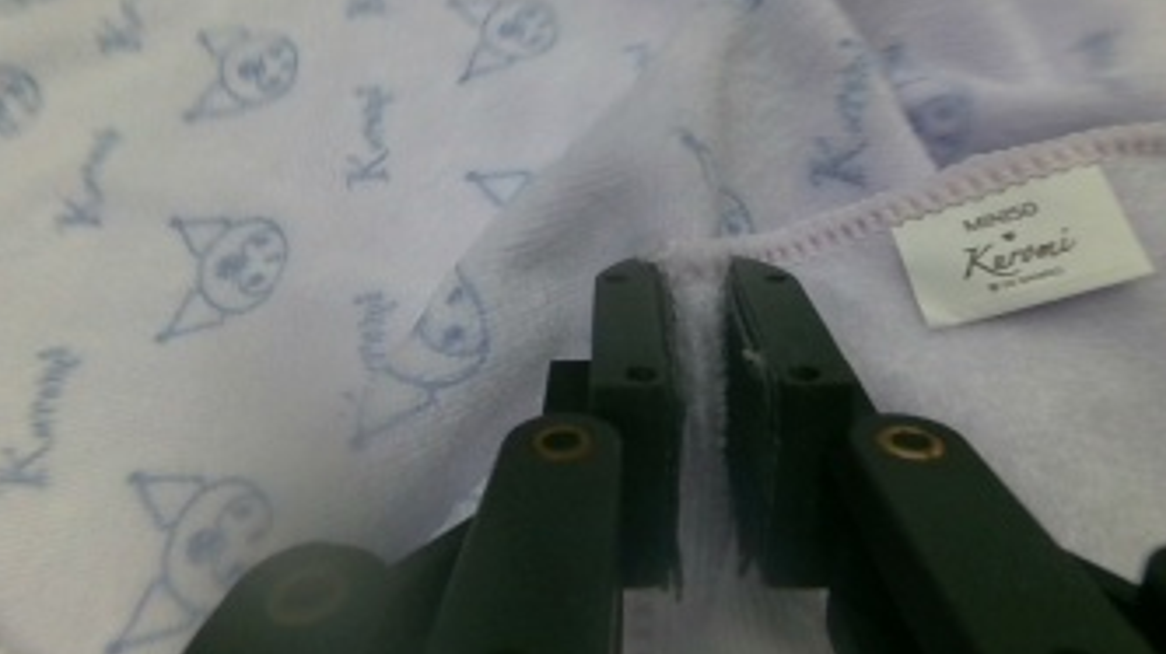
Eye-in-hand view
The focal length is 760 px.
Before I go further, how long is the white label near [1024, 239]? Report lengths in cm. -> 4.0
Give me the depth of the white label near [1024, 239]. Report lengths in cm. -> 13.4
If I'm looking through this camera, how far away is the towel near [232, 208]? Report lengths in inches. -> 6.6
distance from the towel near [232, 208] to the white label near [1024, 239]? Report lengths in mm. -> 161
